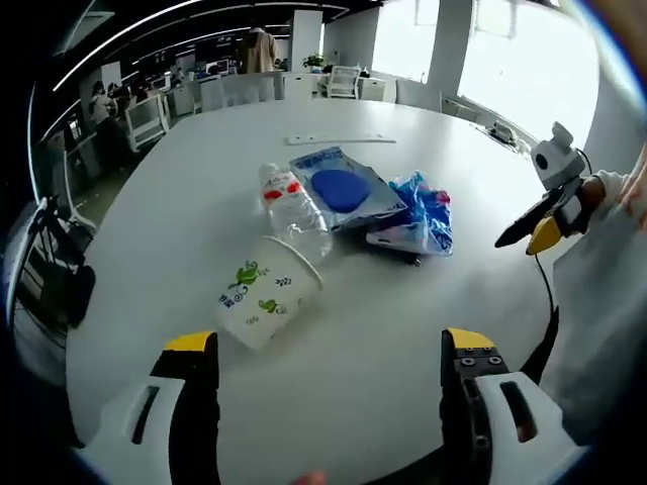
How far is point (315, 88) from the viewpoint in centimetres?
275.5

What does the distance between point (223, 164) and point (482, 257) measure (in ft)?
1.637

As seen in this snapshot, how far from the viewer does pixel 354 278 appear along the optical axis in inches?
8.96

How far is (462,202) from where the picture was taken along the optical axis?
0.355 m

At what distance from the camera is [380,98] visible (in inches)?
113.81

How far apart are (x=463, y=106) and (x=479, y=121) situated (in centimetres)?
33.0

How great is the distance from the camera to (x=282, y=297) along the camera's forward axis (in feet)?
0.497

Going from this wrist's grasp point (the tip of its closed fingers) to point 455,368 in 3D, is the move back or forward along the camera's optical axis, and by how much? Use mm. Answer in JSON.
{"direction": "back", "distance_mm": 55}

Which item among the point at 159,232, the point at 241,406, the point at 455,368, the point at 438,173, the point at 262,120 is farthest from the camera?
the point at 262,120

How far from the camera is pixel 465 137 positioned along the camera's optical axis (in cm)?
74.4

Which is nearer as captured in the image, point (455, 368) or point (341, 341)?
point (455, 368)

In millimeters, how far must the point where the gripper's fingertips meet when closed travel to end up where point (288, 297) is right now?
42

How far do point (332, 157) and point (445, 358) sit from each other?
0.359m

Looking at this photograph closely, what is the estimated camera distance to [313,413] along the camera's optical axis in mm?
133

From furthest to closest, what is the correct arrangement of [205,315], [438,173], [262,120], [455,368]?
1. [262,120]
2. [438,173]
3. [205,315]
4. [455,368]

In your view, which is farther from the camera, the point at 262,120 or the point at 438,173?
the point at 262,120

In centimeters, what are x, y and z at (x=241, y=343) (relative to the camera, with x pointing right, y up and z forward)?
(-8.2, -9.5, 16.9)

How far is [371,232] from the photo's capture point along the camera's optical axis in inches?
9.30

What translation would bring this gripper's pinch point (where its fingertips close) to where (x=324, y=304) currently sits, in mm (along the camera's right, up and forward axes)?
(-3, -13, 80)

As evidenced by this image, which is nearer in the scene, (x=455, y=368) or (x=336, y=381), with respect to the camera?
(x=455, y=368)

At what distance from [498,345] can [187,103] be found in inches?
213.62

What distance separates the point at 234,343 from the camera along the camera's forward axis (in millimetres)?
168

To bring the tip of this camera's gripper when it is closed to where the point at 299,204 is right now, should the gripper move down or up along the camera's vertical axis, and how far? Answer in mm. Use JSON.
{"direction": "up", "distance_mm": 88}

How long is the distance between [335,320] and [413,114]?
1.042 meters

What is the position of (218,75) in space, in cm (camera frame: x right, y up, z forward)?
(-126.1, 187.1, 162.8)

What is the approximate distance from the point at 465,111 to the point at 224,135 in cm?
247.4

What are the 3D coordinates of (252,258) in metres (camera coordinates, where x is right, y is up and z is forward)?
(-0.062, -0.014, 0.163)
